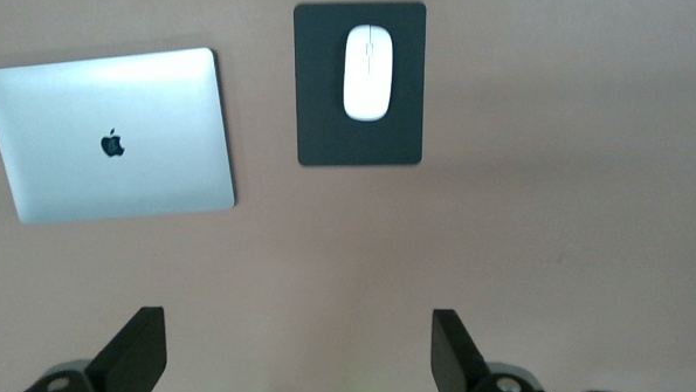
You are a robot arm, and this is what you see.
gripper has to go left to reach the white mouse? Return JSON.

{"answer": false}

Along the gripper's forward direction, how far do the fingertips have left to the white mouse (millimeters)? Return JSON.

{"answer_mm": 402}

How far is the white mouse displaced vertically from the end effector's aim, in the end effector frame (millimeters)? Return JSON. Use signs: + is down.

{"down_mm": -141}

